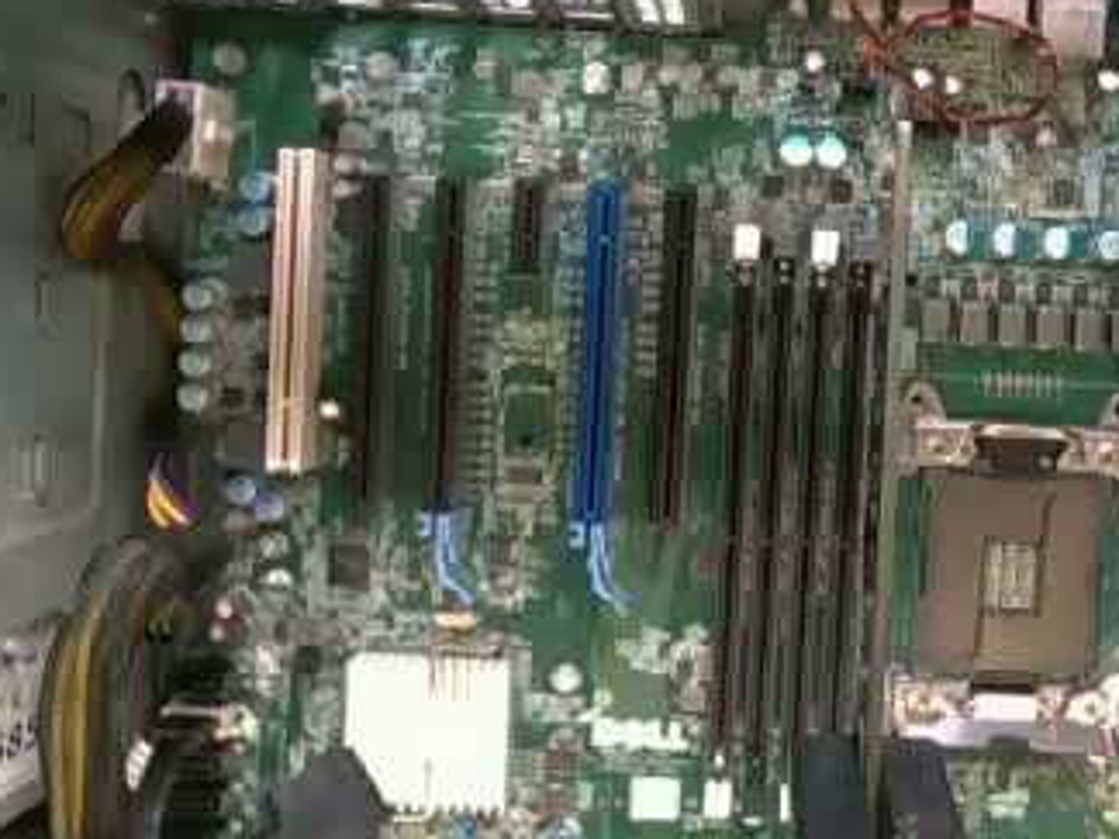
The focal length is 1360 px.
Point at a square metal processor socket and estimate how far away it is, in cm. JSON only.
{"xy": [1010, 550], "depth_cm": 37.3}
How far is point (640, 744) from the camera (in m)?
0.37
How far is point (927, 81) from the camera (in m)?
0.36
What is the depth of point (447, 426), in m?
0.36
